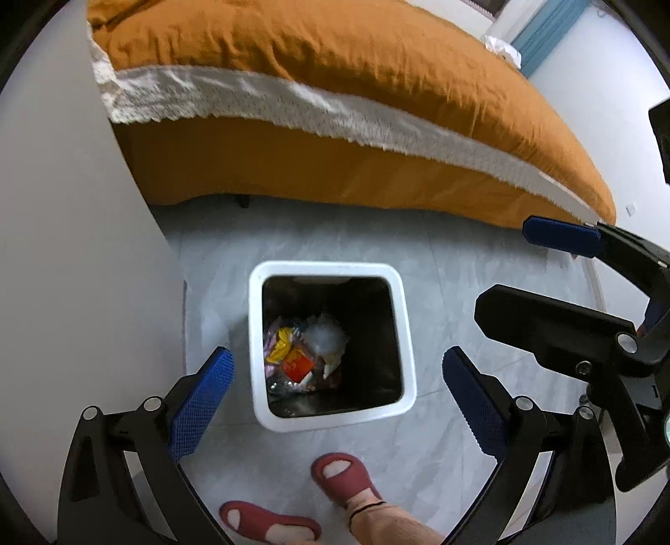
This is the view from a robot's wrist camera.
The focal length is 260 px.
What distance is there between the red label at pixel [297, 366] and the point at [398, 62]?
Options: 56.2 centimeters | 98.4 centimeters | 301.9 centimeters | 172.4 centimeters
56.2 centimeters

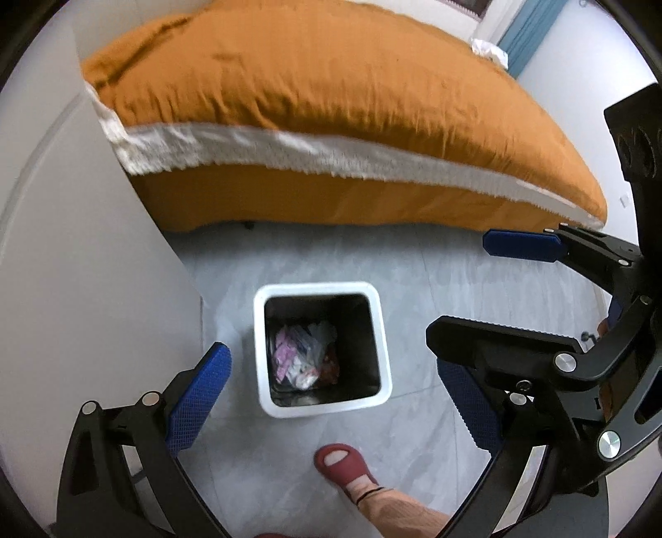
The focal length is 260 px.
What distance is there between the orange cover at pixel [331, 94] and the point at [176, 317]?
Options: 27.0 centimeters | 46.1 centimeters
46.1 centimeters

